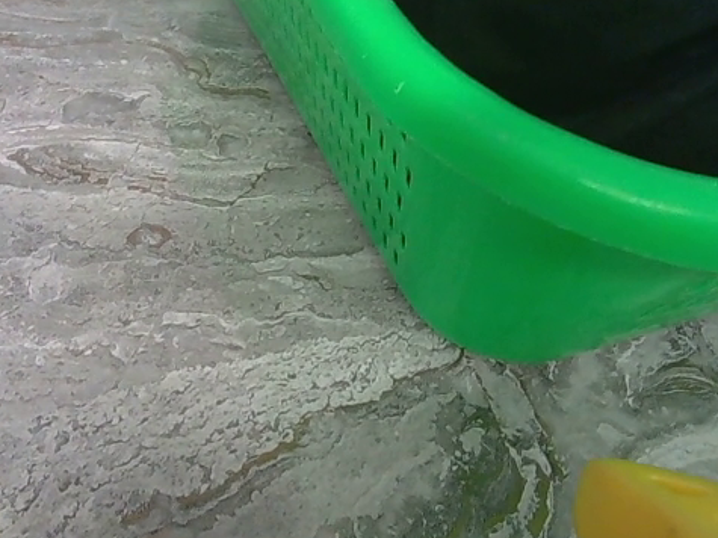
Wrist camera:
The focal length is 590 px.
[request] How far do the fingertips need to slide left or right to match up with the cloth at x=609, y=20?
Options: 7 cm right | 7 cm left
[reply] 7 cm right
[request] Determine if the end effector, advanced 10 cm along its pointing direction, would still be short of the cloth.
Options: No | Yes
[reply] No
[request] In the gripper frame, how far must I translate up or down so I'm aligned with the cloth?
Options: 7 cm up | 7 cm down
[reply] 7 cm up
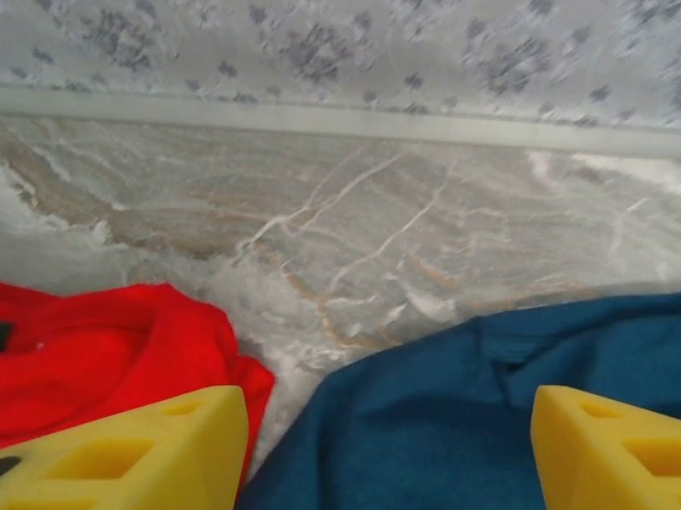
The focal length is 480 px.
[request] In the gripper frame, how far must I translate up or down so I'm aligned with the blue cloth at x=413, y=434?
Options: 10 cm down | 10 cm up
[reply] 10 cm down
